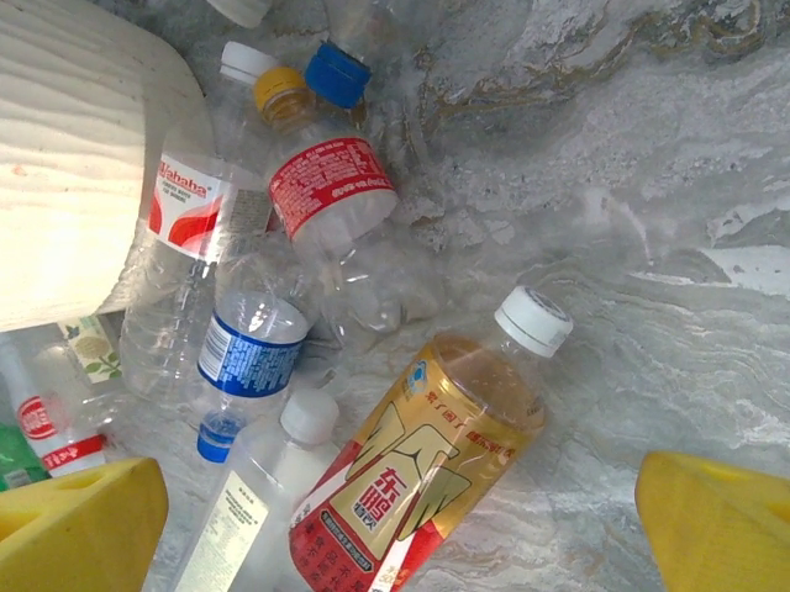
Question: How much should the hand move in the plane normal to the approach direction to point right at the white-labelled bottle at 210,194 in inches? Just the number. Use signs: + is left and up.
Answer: 4, 0

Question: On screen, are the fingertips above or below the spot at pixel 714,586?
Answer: Above

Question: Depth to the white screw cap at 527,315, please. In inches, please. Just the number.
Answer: 8

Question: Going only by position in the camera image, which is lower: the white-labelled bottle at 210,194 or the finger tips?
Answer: The finger tips

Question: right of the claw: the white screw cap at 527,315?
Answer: Yes

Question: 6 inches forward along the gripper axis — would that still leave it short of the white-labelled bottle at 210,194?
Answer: Yes

